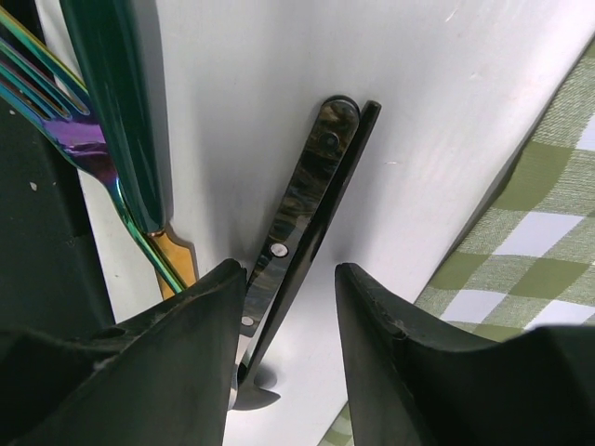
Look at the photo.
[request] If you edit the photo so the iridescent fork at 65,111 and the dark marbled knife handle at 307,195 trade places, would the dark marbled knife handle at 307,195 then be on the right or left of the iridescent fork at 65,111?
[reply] left
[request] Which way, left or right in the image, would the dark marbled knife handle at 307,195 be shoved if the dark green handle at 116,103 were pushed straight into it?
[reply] right
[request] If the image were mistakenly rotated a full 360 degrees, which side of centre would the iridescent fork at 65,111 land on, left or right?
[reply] left
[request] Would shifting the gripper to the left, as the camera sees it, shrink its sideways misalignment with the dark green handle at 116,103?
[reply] yes
